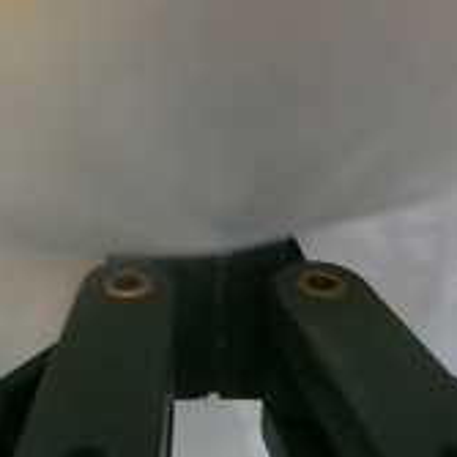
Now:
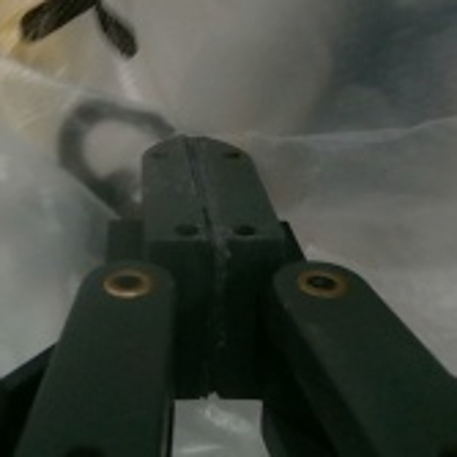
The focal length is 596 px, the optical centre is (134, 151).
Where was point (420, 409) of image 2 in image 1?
on the gripper
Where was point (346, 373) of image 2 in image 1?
on the gripper
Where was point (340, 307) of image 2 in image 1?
on the gripper
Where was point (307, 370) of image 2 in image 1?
on the gripper
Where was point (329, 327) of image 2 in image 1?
on the gripper
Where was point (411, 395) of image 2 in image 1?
on the gripper
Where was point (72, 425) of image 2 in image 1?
on the gripper
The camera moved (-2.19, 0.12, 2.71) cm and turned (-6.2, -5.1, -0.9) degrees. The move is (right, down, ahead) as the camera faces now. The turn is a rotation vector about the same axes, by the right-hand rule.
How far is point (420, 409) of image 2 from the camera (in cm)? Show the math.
In image 1: it moves with the camera, so can't triangulate
Estimated depth ≈ 5.2 cm
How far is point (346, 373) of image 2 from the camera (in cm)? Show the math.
In image 1: it moves with the camera, so can't triangulate
Estimated depth ≈ 5.7 cm
